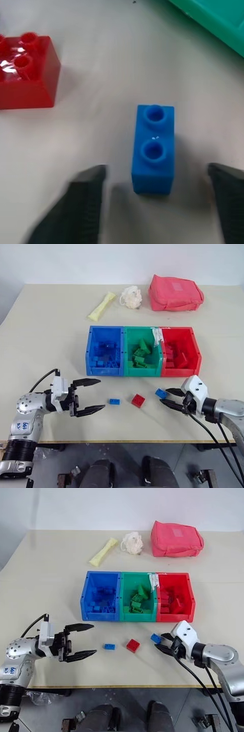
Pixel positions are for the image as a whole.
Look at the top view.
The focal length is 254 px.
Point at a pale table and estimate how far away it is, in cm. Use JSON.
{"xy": [105, 88], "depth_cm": 13.9}
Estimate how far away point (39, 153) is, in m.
0.121
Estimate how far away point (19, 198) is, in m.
0.111
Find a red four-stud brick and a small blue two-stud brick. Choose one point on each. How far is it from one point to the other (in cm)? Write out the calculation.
Red four-stud brick: pixel (16, 70), depth ≈ 11.6 cm
Small blue two-stud brick: pixel (154, 149), depth ≈ 9.6 cm
Gap in the image plane ≈ 7.3 cm
Depth gap = 11.6 - 9.6 = 2.0 cm
Total distance = √(gap in the image plane² + depth gap²) = √(7.3² + 2.0²) = 7.6 cm
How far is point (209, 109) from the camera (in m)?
0.129
